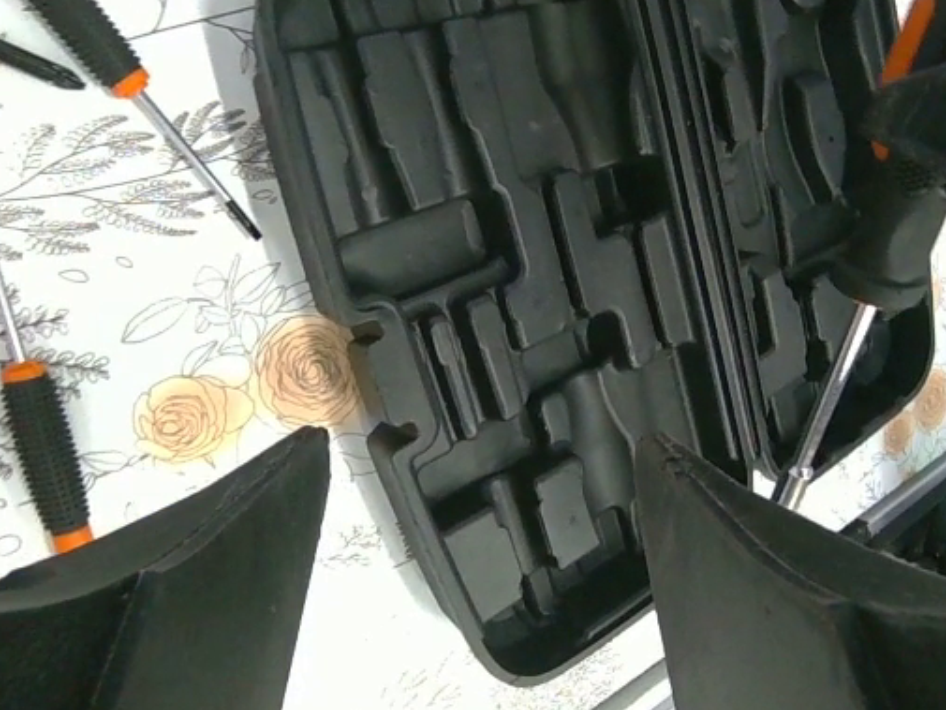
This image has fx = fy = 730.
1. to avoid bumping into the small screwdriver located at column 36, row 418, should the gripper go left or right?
Right.
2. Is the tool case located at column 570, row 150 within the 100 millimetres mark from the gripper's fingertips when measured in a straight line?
No.
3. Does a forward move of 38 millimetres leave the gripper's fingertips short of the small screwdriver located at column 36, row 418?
No.
